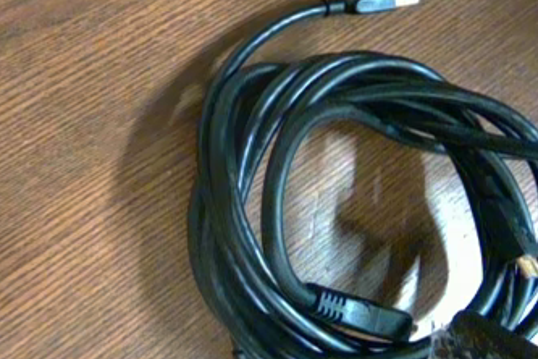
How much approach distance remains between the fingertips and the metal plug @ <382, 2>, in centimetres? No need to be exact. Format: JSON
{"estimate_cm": 14}
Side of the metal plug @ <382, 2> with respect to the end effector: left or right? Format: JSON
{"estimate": "right"}
